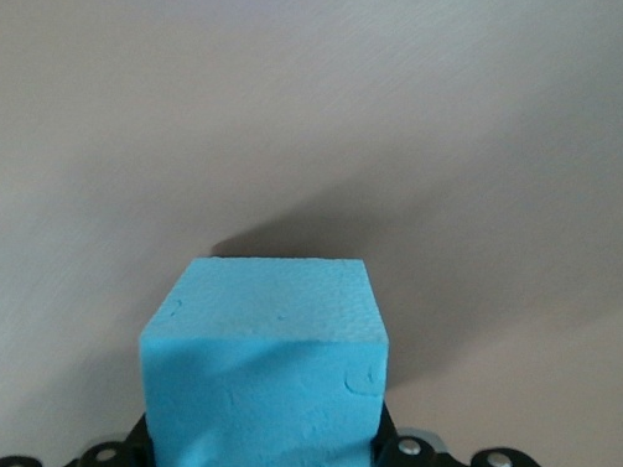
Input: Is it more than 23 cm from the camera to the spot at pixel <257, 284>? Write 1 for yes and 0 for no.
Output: 0
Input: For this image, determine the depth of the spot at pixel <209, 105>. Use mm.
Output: Around 161 mm.
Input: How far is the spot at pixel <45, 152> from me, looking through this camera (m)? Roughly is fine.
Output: Around 0.16 m.
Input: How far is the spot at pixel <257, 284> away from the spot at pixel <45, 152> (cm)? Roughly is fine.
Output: Around 9 cm.
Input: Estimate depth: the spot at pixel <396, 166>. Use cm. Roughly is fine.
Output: Around 17 cm.
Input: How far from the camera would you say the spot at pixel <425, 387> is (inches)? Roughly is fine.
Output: Around 7 in.
